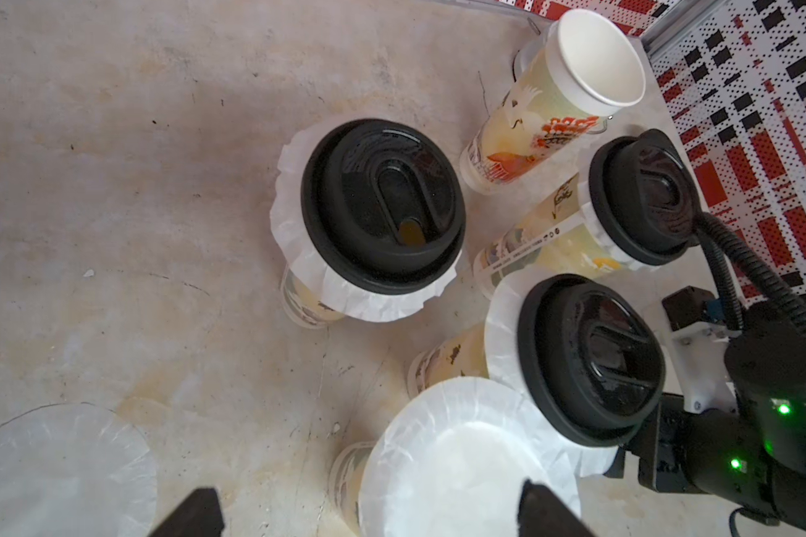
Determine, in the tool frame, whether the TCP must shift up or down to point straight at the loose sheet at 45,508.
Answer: down
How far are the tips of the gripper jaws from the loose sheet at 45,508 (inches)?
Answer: 11.2
